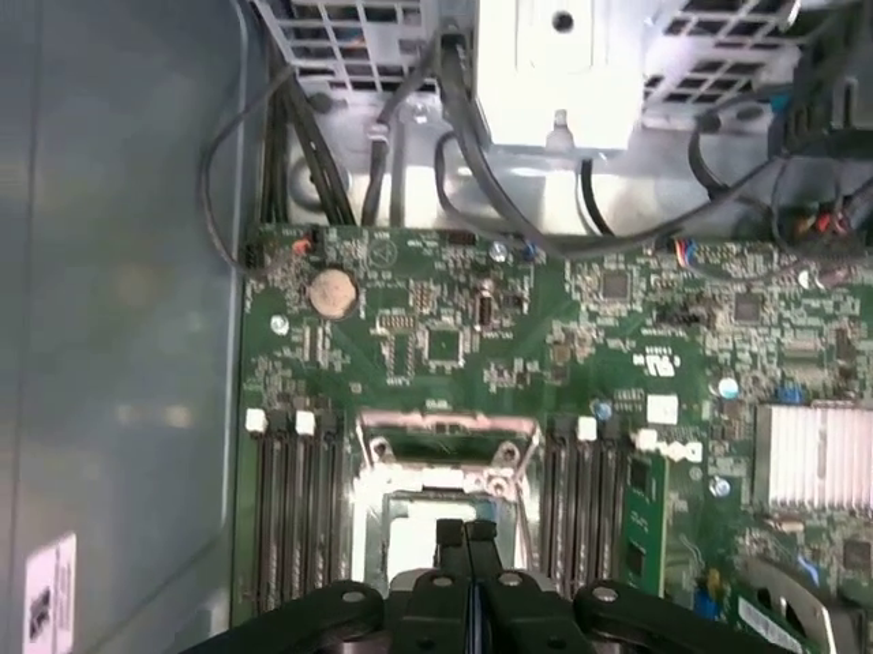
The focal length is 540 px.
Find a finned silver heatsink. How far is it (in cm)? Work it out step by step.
Location: (813, 450)
Opposite edges: (812, 406), (812, 507)
Size in the image = 507 - 406 = 101 px
Actual size ≈ 4.2 cm
Depth = focal length * actual size / size in the image = 540 * 4.2 / 101 = 22.5 cm
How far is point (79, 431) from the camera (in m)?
0.132
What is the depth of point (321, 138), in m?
0.243
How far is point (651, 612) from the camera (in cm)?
9.7
